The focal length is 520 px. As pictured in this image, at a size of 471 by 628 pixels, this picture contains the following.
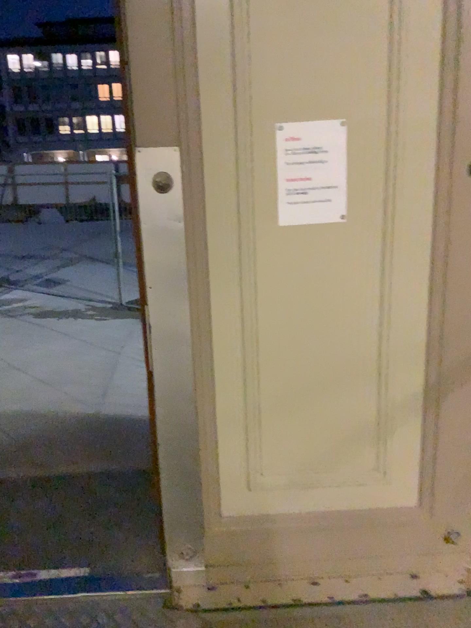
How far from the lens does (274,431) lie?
69.4 inches

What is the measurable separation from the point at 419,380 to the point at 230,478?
0.72m

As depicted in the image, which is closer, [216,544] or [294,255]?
[294,255]

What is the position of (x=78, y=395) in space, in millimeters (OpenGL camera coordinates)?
(-1190, -670, -3975)

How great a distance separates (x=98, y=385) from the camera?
13.7 feet

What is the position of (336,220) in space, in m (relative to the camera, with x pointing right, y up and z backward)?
(0.31, 0.27, -1.60)

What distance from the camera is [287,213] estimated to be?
159 cm

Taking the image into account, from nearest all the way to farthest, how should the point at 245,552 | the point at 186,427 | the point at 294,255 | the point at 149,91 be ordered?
the point at 149,91 → the point at 294,255 → the point at 186,427 → the point at 245,552

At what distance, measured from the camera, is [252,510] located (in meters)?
1.82

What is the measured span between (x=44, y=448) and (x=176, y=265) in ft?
6.57

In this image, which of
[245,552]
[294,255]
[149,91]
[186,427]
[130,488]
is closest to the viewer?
[149,91]

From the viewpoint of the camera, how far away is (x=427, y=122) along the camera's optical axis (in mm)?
1529

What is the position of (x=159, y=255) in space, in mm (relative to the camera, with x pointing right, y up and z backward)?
(-230, 160, -1600)

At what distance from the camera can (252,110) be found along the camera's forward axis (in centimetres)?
151

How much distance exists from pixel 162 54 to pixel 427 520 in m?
1.75

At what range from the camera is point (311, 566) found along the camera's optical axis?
1.87 m

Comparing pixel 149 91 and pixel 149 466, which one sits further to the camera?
pixel 149 466

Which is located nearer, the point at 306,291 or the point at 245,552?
the point at 306,291

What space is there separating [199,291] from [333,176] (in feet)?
1.77

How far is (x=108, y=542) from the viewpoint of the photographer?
2.19 m

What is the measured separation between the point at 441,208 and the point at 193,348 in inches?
34.5

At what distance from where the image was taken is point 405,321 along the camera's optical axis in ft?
5.50

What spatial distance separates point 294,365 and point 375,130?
2.52 feet
